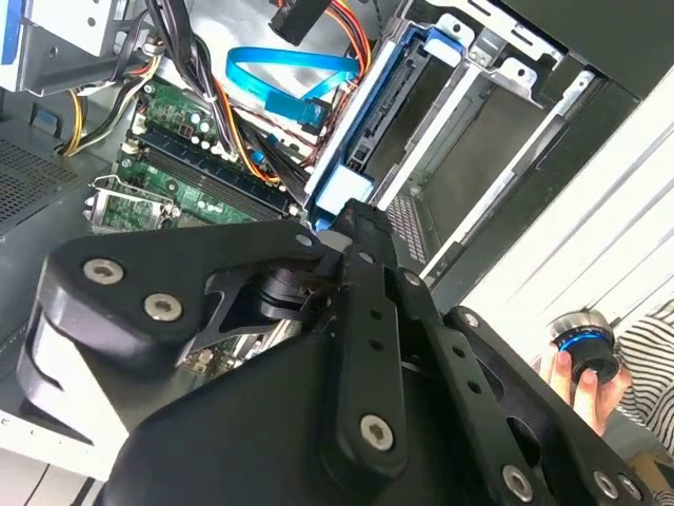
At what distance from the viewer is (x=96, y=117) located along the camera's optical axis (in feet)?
1.17

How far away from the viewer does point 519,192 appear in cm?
19.9

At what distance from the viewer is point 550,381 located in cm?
42.8

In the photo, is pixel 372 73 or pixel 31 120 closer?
pixel 372 73

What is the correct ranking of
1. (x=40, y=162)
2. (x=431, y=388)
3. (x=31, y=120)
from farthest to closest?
(x=31, y=120), (x=40, y=162), (x=431, y=388)

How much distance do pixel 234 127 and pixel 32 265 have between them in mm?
194

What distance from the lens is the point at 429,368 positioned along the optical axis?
9.5cm

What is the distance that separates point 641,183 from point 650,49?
0.838ft

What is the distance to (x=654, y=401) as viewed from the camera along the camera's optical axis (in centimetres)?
70.2

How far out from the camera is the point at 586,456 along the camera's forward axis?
0.08 m

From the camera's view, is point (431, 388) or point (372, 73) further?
point (372, 73)

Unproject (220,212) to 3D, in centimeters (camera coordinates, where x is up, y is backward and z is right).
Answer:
(3.6, -38.9, -10.6)

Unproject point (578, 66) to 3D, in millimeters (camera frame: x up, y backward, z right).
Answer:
(78, -175, 103)

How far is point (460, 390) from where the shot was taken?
3.19 inches

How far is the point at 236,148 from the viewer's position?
0.31 meters

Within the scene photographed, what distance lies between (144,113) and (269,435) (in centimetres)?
35.0

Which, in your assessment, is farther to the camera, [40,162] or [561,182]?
[40,162]

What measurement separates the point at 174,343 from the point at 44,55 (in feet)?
0.72

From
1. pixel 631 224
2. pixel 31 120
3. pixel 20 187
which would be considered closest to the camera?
pixel 20 187

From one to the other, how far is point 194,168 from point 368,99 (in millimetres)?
191

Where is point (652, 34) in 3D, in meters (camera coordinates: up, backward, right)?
(0.086, -0.164, 0.126)

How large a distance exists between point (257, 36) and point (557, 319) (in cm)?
40.7

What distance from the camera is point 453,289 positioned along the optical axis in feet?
0.75
